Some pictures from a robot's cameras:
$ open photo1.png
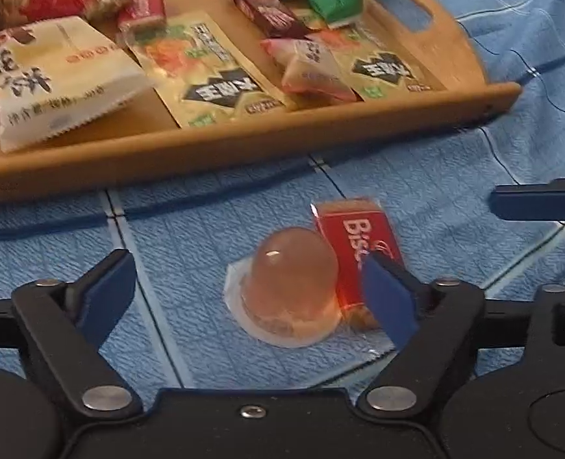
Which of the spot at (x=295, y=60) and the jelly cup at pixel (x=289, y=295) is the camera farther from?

spot at (x=295, y=60)

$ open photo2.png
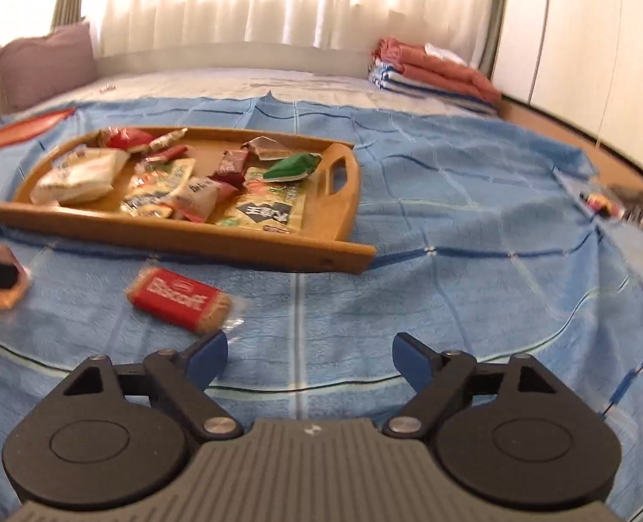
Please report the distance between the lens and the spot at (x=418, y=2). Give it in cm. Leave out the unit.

118.2

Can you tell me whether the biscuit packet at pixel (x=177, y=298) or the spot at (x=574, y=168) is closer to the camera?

biscuit packet at pixel (x=177, y=298)

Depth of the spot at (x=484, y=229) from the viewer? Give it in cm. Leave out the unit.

28.3

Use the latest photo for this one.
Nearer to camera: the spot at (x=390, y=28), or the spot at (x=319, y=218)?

spot at (x=319, y=218)

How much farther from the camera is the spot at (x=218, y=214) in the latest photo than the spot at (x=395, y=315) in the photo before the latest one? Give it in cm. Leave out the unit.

13.3

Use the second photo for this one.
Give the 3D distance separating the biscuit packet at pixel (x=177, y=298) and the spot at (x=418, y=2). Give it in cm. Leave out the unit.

180.2

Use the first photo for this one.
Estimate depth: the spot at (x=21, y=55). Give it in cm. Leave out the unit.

23.0

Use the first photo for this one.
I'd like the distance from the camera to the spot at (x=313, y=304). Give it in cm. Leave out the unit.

18.8

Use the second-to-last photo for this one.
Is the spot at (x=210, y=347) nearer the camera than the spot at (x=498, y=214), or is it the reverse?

spot at (x=210, y=347)

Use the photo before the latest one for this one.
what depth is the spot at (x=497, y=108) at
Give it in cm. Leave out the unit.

29.6

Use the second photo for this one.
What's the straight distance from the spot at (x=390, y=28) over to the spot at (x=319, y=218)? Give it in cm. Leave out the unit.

159.9

